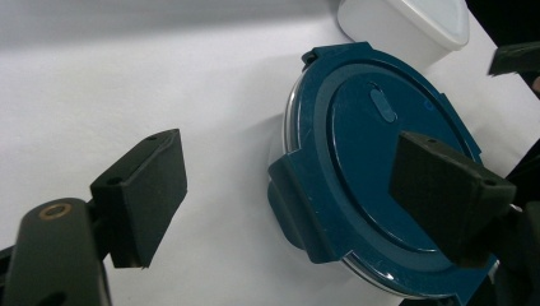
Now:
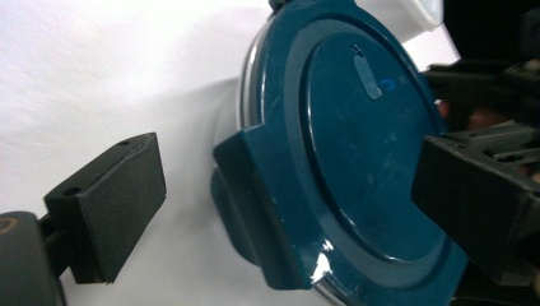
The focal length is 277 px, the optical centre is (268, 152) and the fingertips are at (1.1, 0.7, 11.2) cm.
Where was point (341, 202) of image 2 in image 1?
[361, 200]
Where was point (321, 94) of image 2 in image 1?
[343, 124]
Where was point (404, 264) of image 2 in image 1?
[424, 252]
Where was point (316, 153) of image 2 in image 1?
[340, 166]
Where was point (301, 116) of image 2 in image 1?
[328, 141]
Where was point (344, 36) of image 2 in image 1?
[361, 76]
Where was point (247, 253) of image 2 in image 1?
[296, 240]
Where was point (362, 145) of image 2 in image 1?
[379, 159]
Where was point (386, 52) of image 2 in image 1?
[403, 82]
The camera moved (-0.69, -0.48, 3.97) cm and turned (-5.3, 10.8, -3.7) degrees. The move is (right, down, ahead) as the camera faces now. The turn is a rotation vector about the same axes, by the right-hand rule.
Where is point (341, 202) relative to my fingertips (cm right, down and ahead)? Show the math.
Same point in image 1: (361, 200)
Lens distortion: small
Corrected for the turn = (361, 200) rotated by (5.3, -10.8, 3.7) degrees = (303, 176)
Parallax in x = 303 - 341 = -38 px
Pixels from centre = 303 - 268 = 35 px
Depth = (focal length × move right - pixels from centre × move ahead) / parallax = (277 × (-0.69) - 35 × 3.97) / (-38) = (-191.13 - 138.95) / (-38) = -330.08 / (-38) = 8.7 cm
Right of the camera = (x - centre x) × depth / focal length = (341 - 268) × 8.7 / 277 = 2.3 cm
Down from the camera = (y - centre y) × depth / focal length = (202 - 152) × 8.7 / 277 = 1.6 cm
Offset = (right, down, depth) - fingertips = (2.3, 1.6, 8.7) - (1.1, 0.7, 11.2) = (1.2, 0.9, -2.5) cm
Would closing now pinch that exact spot? maybe
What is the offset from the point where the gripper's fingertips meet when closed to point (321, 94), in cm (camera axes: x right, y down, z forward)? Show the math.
Same point in image 1: (343, 124)
Lens distortion: small
Corrected for the turn = (343, 124) rotated by (5.3, -10.8, 3.7) degrees = (292, 102)
Parallax in x = 292 - 321 = -29 px
Pixels from centre = 292 - 268 = 24 px
Depth = (focal length × move right - pixels from centre × move ahead) / parallax = (277 × (-0.69) - 24 × 3.97) / (-29) = (-191.13 - 95.28) / (-29) = -286.41 / (-29) = 9.9 cm
Right of the camera = (x - centre x) × depth / focal length = (321 - 268) × 9.9 / 277 = 1.9 cm
Down from the camera = (y - centre y) × depth / focal length = (94 - 152) × 9.9 / 277 = -2.1 cm
Offset = (right, down, depth) - fingertips = (1.9, -2.1, 9.9) - (1.1, 0.7, 11.2) = (0.8, -2.8, -1.3) cm
Would closing now pinch that exact spot? no
